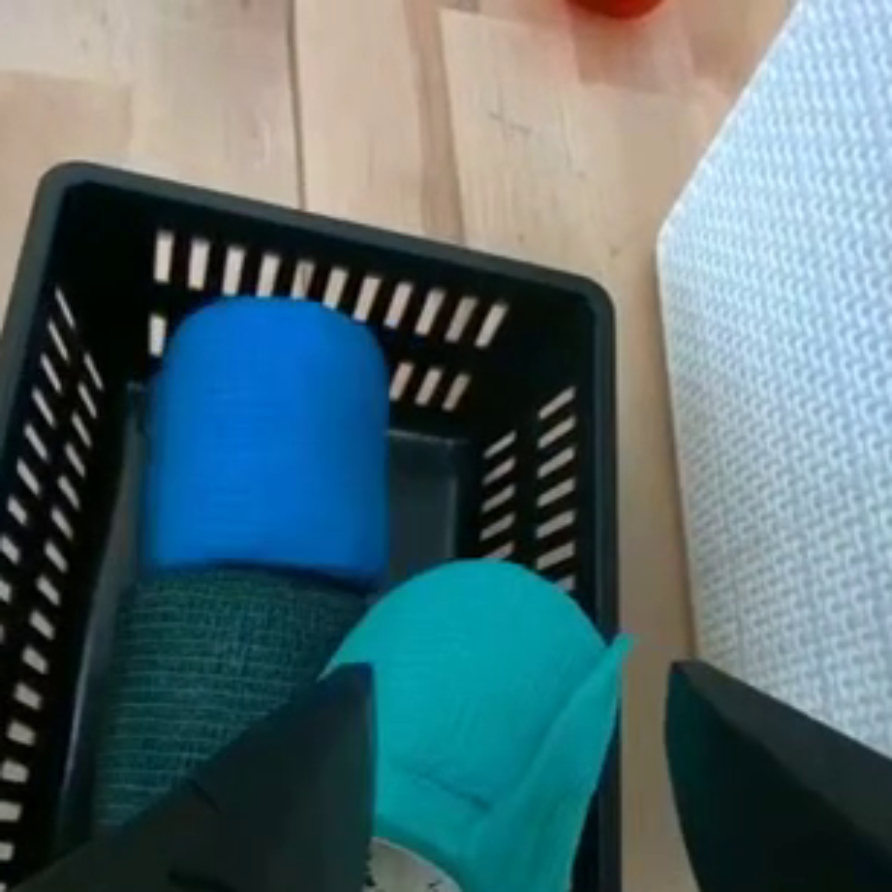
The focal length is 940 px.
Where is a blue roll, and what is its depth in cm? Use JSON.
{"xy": [271, 390], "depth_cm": 17.5}
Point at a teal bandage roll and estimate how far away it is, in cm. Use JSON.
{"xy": [498, 669], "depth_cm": 13.5}
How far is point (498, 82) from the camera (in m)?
0.28
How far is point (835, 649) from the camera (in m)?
0.18
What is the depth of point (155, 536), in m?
0.17
